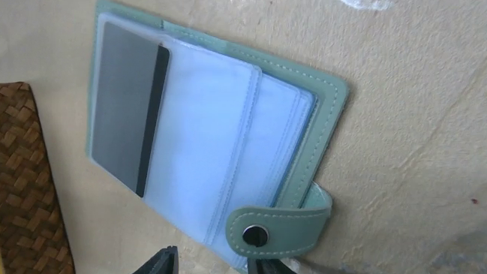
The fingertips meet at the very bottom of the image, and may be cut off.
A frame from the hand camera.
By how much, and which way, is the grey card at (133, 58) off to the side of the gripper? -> Left: 41 millimeters
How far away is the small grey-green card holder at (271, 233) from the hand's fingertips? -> About 34 millimeters
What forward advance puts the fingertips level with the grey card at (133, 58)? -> About 89 millimeters
